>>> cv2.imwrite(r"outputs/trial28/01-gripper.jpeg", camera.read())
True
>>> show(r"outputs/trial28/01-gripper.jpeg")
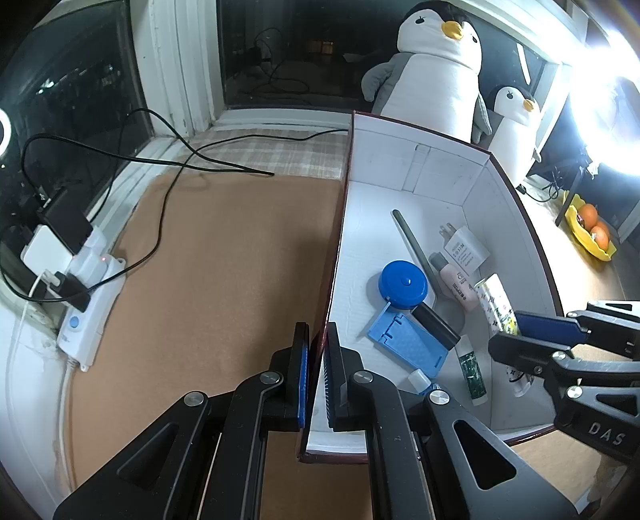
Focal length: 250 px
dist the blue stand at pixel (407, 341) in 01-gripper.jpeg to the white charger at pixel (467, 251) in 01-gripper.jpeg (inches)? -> 4.8
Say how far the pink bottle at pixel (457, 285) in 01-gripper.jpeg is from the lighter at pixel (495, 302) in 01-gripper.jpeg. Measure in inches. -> 4.3
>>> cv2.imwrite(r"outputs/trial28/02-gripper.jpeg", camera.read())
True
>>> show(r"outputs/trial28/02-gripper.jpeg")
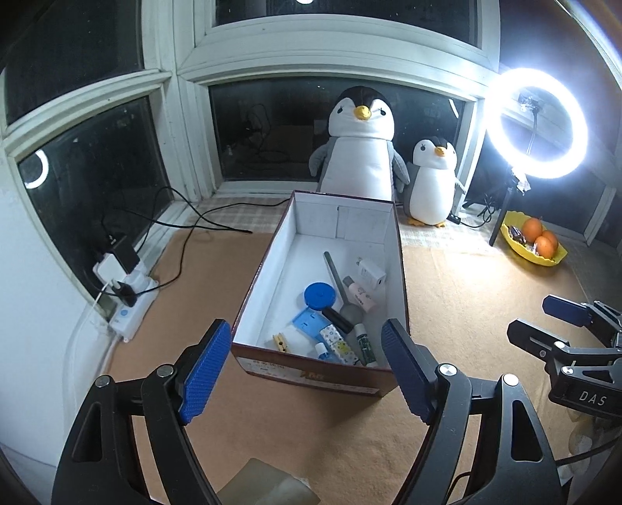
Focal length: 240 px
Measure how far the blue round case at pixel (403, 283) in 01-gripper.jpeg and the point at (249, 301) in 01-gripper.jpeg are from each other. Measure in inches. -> 5.6
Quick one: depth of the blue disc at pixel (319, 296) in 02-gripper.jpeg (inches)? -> 14.5
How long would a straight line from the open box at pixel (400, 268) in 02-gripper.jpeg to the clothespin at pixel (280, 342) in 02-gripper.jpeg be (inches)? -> 7.6
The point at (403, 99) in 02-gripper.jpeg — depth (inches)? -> 16.9
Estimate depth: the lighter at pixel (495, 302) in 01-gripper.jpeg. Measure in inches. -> 4.6
